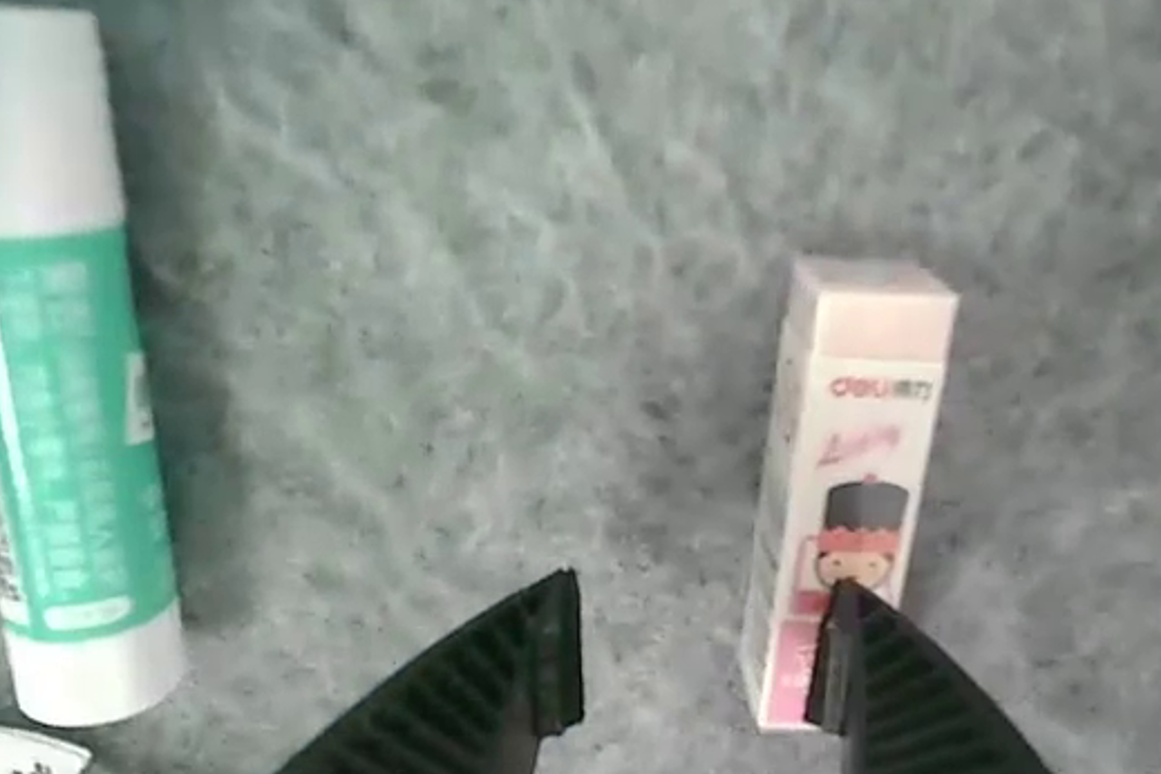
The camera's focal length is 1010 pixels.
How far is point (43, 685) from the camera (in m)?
0.125
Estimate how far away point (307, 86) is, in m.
0.116
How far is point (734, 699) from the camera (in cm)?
14.6
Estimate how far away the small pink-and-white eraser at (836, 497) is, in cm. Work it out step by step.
True size ≈ 2.0 cm
Edges: (760, 485), (917, 510)
Apparent size = √((917 - 760)² + (510 - 485)²) = 159 px
Distance = focal length × true size / apparent size = 1010 × 2.0 / 159 = 12.7 cm
